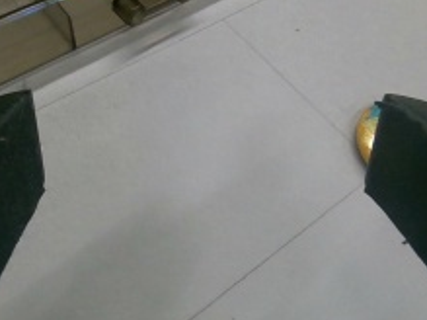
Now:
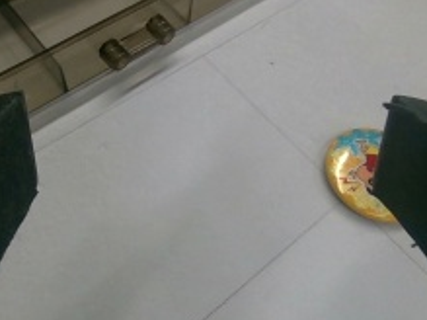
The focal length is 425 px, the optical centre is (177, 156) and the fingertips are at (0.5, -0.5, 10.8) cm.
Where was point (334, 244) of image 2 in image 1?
[363, 219]
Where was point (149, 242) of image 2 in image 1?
[161, 210]
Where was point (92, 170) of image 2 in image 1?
[100, 131]
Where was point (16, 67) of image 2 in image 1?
[21, 10]
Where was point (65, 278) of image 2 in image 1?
[67, 244]
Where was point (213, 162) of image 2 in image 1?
[233, 128]
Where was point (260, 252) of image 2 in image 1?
[283, 225]
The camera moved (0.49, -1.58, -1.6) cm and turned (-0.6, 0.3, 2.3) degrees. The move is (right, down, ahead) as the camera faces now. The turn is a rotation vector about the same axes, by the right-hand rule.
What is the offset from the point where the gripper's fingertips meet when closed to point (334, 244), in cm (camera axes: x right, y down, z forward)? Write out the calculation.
Same point in image 1: (363, 219)
Lens distortion: small
Without the rotation = (363, 219) rotated by (0.6, -0.3, -2.3) degrees = (362, 207)
Disparity in y = 207 - 244 = -37 px
Pixels from centre = 207 - 156 = 51 px
Depth = (focal length × move down - pixels from centre × move ahead) / disparity = (425 × (-1.58) - 51 × (-1.6)) / (-37) = (-671.5 - (-81.6)) / (-37) = -589.9 / (-37) = 15.9 cm
Right of the camera = (x - centre x) × depth / focal length = (334 - 177) × 15.9 / 425 = 5.9 cm
Down from the camera = (y - centre y) × depth / focal length = (244 - 156) × 15.9 / 425 = 3.3 cm
From the fingertips = (right, down, depth) - fingertips = (5.9, 3.3, 15.9) - (0.5, -0.5, 10.8) = (5.4, 3.8, 5.1) cm
Is that point where the fingertips would close? no
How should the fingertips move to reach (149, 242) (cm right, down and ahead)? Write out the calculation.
Same point in image 1: (161, 210)
Lens distortion: small
Without the rotation = (161, 210) rotated by (0.6, -0.3, -2.3) degrees = (161, 206)
Disparity in y = 206 - 242 = -36 px
Pixels from centre = 206 - 156 = 50 px
Depth = (focal length × move down - pixels from centre × move ahead) / disparity = (425 × (-1.58) - 50 × (-1.6)) / (-36) = (-671.5 - (-80)) / (-36) = -591.5 / (-36) = 16.4 cm
Right of the camera = (x - centre x) × depth / focal length = (149 - 177) × 16.4 / 425 = -1.1 cm
Down from the camera = (y - centre y) × depth / focal length = (242 - 156) × 16.4 / 425 = 3.3 cm
From the fingertips = (right, down, depth) - fingertips = (-1.1, 3.3, 16.4) - (0.5, -0.5, 10.8) = (-1.6, 3.8, 5.6) cm
Is that point where the fingertips would close? no
